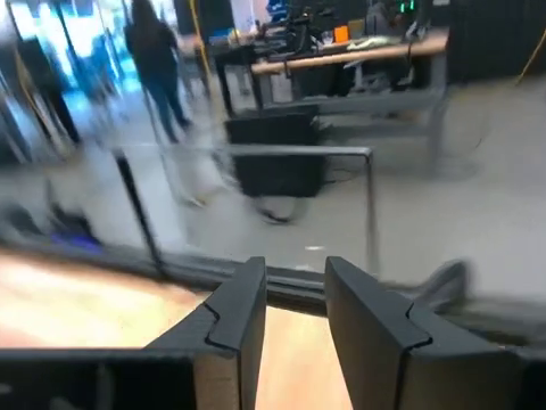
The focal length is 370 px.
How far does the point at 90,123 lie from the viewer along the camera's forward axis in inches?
137.31

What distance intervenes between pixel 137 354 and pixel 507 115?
3.971 m

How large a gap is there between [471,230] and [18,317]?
195.4 cm

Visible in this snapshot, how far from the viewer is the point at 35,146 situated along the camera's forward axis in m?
3.503

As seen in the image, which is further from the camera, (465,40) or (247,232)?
(465,40)

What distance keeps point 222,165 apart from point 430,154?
1.619m

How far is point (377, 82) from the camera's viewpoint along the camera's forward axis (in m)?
2.963

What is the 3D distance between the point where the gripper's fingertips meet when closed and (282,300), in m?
0.253

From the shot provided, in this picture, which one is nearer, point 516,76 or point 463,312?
point 463,312

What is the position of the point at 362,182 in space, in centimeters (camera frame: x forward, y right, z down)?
(265.5, 64.1, -15.9)

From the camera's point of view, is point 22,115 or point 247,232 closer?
point 247,232

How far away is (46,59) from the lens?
10.717ft

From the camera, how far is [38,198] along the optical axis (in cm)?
296.8

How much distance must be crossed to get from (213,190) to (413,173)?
1.511m

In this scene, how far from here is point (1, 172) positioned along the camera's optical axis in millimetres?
3487

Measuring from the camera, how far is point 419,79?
9.582ft

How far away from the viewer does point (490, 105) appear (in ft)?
11.832

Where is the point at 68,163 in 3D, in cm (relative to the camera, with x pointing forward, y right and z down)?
(358.3, -202.9, -41.2)

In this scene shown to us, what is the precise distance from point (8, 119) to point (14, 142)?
0.226 meters

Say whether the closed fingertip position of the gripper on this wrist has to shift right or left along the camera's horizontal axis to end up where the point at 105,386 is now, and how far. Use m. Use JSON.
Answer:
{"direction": "left", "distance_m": 0.025}

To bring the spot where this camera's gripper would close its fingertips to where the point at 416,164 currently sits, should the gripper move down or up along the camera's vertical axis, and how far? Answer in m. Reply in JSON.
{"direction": "up", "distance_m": 0.314}

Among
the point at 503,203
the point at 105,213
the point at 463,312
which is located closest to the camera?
the point at 463,312

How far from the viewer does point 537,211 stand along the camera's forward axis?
1929 mm

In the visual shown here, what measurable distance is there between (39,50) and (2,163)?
1.149m

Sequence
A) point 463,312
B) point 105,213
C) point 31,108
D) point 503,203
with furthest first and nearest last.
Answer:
point 31,108, point 105,213, point 503,203, point 463,312

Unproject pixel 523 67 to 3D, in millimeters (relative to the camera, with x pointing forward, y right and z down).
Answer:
(3471, 2359, -1289)

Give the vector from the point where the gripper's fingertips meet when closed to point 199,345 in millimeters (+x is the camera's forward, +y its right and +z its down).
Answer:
(-52, -20, 3)
